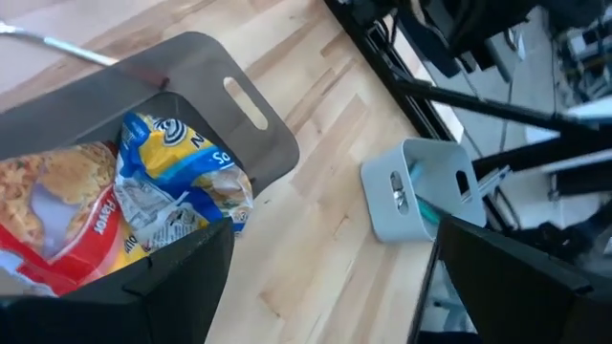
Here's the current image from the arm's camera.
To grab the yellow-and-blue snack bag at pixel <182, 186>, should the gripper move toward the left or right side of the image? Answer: left
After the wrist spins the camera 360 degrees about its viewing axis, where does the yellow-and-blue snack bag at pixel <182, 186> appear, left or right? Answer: left
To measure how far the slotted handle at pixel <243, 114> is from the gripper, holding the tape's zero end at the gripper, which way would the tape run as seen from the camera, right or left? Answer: left
